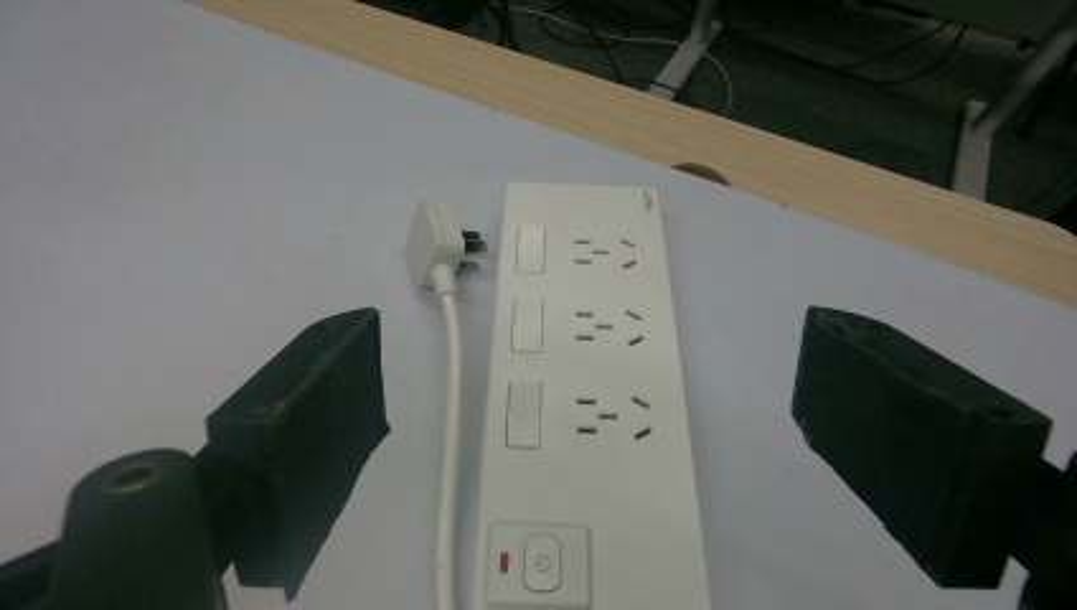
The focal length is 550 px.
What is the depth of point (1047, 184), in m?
1.290
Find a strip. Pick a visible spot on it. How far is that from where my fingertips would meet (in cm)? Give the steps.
Where the fingertips would meet: pixel (581, 336), depth: about 11.2 cm
Strip: pixel (590, 392), depth: about 23.7 cm
Ahead = object depth - fingertip depth = 23.7 - 11.2 = 12.5 cm
Right of the fingertips: about 1.4 cm
Down from the fingertips: about 3.1 cm
Straight-line distance = sqrt(ahead^2 + right^2 + down^2) = sqrt(12.5^2 + 1.4^2 + 3.1^2) = 13.0 cm
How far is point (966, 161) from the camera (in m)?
1.291
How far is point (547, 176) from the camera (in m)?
0.345
